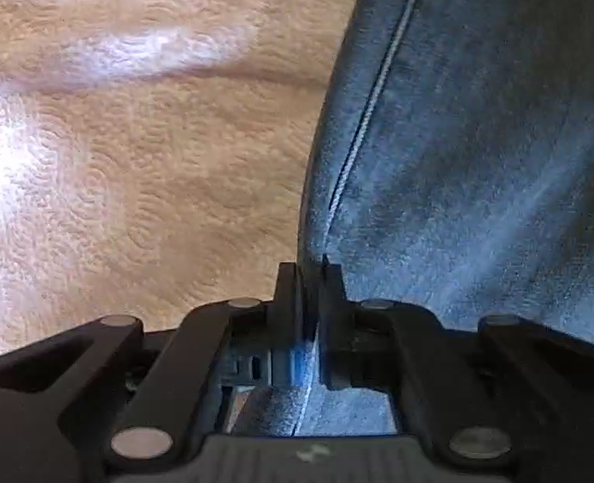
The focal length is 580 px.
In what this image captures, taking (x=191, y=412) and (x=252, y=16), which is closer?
(x=191, y=412)

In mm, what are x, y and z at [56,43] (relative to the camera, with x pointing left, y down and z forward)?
(95, -74, 204)

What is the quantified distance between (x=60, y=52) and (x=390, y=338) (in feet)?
0.56

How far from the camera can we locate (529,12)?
0.589 ft

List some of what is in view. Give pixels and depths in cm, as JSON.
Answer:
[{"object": "dark jeans", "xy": [540, 14], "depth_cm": 18.1}, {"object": "pink quilted bedspread", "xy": [106, 75], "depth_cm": 20.7}]

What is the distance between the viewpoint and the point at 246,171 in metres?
0.21

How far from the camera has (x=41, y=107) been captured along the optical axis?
0.21m

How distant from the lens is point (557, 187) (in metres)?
0.20

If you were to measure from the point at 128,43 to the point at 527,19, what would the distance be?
146 mm

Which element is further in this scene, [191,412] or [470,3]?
[470,3]

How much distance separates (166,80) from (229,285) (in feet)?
0.26

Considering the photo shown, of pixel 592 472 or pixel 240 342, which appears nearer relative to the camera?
pixel 592 472

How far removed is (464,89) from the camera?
179 mm

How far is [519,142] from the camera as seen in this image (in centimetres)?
18.8

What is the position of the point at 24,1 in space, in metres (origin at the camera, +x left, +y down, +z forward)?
(0.113, -0.093, 0.205)

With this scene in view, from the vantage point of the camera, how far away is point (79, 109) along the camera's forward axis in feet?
0.69

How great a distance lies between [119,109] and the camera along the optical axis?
209 millimetres

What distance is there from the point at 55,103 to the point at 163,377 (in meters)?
0.16
